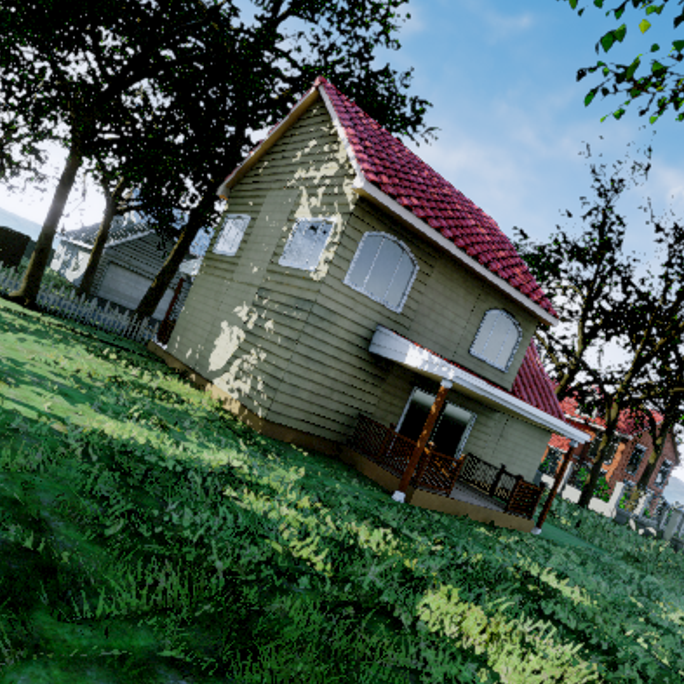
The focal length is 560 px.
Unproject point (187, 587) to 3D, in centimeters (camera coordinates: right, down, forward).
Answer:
(-127, 203, 451)

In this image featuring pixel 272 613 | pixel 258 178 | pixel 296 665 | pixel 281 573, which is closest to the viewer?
pixel 296 665

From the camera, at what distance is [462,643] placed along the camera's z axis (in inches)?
208

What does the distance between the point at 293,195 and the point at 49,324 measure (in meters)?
8.35

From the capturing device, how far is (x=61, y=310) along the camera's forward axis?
2326cm

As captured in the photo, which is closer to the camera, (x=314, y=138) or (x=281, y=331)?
(x=281, y=331)

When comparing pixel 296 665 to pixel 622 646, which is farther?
pixel 622 646

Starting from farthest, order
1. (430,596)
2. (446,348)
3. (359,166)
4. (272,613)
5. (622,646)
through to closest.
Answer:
(446,348) > (359,166) > (622,646) > (430,596) > (272,613)

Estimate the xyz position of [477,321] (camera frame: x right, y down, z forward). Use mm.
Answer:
(4038, -582, 16371)

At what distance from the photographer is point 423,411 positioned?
1604cm

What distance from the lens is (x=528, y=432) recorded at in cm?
2065

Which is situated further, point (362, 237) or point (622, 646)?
point (362, 237)

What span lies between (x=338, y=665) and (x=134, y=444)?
474cm

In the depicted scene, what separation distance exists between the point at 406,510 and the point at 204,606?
25.0ft

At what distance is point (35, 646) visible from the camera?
10.5ft

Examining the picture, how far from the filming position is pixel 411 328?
15038 millimetres

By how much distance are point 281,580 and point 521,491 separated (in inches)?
431

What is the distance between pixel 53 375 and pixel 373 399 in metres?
7.59

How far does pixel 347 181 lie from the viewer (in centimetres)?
1399

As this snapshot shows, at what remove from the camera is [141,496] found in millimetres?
6198

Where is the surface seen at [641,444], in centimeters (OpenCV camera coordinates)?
(2513, 864, 4518)

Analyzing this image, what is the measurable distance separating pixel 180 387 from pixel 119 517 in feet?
32.3

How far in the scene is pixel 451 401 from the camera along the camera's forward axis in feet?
54.0
